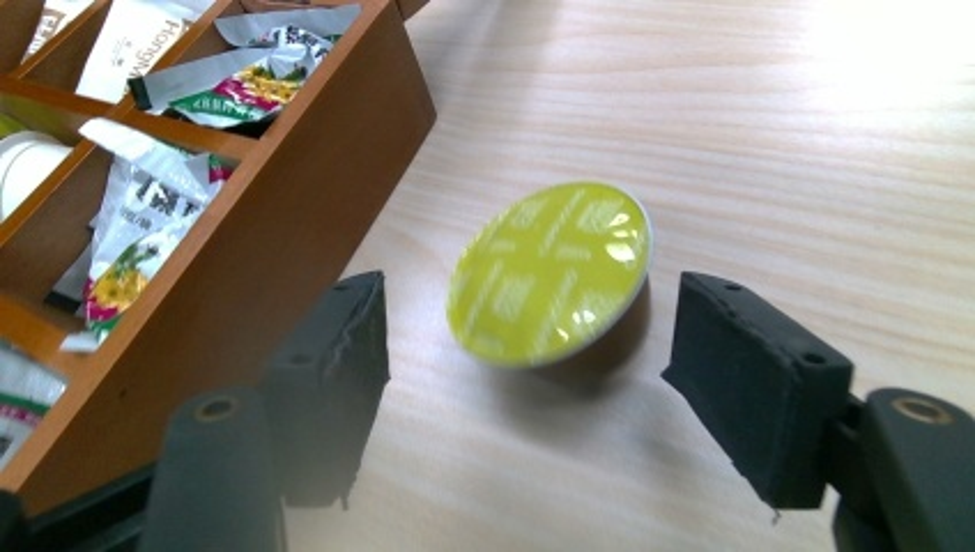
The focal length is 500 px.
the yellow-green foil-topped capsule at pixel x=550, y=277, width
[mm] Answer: 58 mm
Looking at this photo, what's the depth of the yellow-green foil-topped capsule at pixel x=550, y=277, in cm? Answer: 12.2 cm
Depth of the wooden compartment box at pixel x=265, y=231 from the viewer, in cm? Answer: 13.6 cm
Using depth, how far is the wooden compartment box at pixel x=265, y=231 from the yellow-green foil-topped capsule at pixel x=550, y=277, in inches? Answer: 3.1 in
